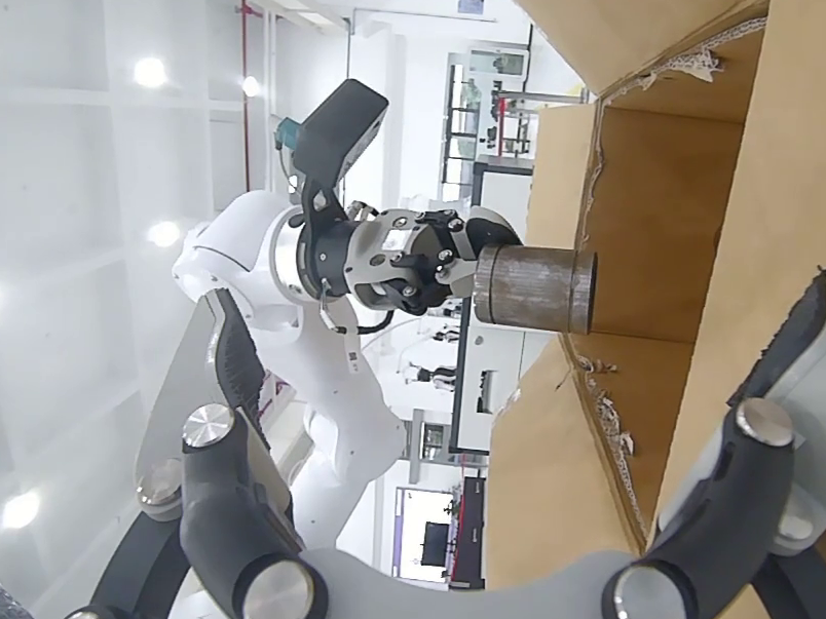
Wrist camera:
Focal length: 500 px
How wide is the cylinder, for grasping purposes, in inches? 2.0 inches
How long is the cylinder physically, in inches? 2.8 inches
